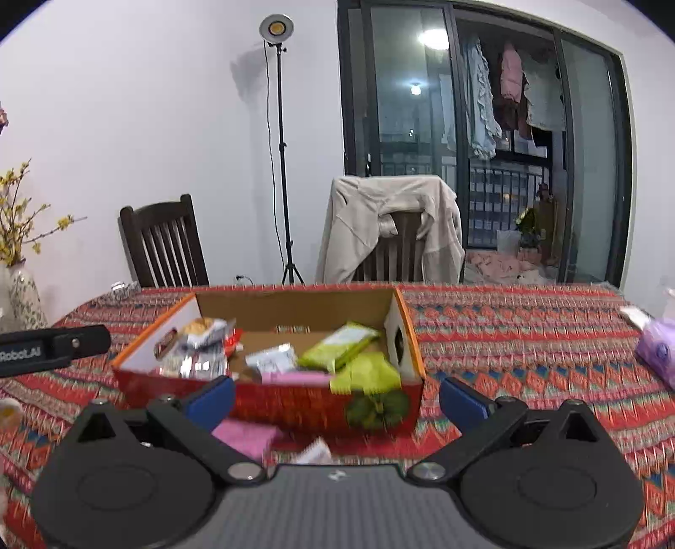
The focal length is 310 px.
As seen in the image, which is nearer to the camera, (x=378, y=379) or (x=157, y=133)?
(x=378, y=379)

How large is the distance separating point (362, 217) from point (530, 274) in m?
2.303

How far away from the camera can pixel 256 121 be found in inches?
64.63

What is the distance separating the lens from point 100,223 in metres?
0.691

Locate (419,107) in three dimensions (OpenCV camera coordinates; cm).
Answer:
(53.0, -128.7, 169.6)

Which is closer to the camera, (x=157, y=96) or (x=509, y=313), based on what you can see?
(x=509, y=313)

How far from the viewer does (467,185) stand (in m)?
1.855

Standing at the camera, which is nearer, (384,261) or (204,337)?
(204,337)

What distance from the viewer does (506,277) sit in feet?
9.059

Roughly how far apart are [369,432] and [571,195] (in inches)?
95.33

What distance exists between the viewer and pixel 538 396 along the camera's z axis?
1.000 feet

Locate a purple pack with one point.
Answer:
(658, 351)

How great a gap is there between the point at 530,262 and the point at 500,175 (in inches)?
44.69

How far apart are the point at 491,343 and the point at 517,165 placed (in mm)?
3841

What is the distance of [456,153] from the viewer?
1.765 metres

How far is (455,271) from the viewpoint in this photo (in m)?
1.107

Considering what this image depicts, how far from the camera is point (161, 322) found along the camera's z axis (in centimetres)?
38.3

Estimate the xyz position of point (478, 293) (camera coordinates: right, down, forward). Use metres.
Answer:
(0.290, -0.025, 0.605)

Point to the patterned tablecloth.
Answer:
[527,351]
